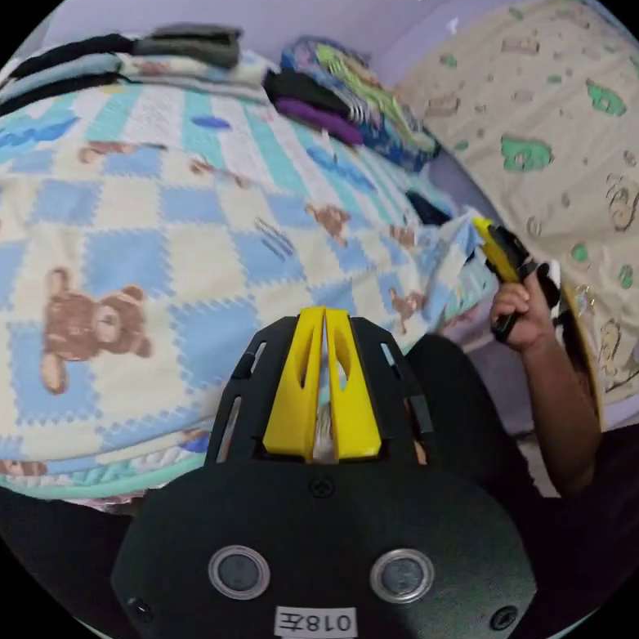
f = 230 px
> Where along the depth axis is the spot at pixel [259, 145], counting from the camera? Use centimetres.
36.3 centimetres
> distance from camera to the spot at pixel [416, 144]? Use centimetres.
88.9 centimetres
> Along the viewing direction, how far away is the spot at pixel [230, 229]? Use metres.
0.223 metres
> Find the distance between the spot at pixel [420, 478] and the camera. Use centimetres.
4.7 centimetres
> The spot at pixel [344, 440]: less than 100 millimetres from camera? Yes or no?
yes
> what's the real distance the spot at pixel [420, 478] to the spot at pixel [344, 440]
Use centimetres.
2.5 centimetres
